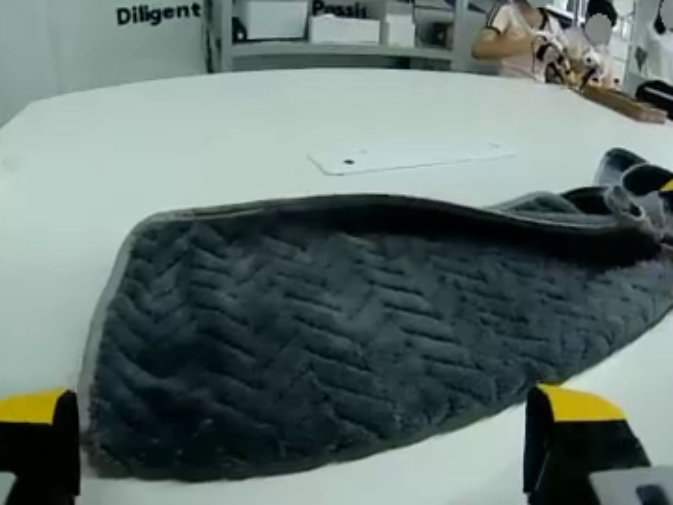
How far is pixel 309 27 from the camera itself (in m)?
2.01

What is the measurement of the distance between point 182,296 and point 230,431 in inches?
3.23

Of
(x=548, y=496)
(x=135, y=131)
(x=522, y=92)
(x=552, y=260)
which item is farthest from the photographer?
(x=522, y=92)

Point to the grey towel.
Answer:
(367,333)

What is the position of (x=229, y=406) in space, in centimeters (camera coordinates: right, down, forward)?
(-4.1, 6.2, 14.5)

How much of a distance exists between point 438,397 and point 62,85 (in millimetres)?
2595

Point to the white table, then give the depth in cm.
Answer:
(255, 128), 47.8 cm

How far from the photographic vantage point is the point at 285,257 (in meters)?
0.23

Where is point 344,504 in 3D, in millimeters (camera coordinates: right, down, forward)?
(5, 96, 129)

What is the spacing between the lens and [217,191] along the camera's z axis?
12.77 inches

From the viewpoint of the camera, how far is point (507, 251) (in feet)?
0.83

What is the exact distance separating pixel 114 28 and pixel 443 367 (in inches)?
100.25

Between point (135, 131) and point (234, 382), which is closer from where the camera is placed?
point (234, 382)

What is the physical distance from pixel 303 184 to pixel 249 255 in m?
0.14

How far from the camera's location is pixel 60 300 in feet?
0.64

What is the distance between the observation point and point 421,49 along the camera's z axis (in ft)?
7.36

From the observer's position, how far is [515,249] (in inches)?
10.06

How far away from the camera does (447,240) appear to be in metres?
0.26

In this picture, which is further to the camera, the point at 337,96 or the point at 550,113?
the point at 550,113
